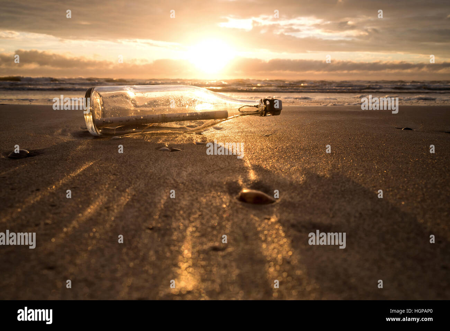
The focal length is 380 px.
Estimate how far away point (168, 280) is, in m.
0.240
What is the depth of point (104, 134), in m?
0.511
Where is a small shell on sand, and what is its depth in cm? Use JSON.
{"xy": [255, 197], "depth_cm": 31.3}
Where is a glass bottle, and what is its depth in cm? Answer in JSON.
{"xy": [165, 109], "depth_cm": 52.8}
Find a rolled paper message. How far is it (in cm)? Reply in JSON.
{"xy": [162, 118], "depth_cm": 51.8}
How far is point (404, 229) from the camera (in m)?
0.279
